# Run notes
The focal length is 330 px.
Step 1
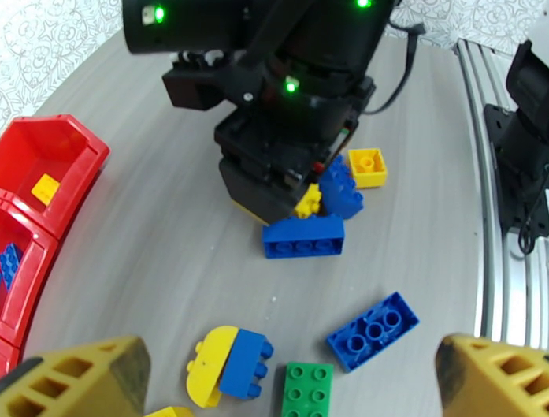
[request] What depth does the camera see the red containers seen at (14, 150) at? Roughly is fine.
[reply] Depth: 33 cm.
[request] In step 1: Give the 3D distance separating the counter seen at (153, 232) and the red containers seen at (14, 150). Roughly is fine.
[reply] Around 26 cm.
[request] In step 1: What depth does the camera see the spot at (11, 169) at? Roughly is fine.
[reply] About 33 cm from the camera.
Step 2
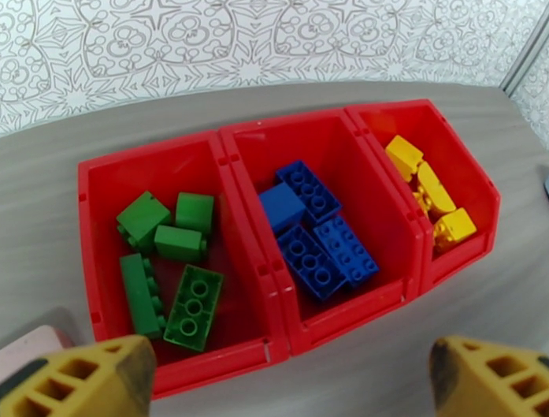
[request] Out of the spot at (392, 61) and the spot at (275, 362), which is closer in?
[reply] I'd say the spot at (275, 362).
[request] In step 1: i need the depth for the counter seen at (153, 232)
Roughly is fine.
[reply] Somewhere near 30 cm.
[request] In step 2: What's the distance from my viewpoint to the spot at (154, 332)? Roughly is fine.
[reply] 22 cm from the camera.
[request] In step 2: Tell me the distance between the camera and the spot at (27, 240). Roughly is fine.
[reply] Depth: 26 cm.
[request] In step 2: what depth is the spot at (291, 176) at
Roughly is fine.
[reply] Approximately 31 cm.
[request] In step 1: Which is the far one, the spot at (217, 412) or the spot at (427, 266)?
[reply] Farther: the spot at (427, 266)
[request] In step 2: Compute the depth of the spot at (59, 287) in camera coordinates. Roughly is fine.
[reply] About 25 cm.
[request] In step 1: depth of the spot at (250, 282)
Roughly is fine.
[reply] The spot at (250, 282) sits about 27 cm away.
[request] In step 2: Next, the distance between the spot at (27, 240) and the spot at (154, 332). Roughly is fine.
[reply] Estimated: 18 cm.
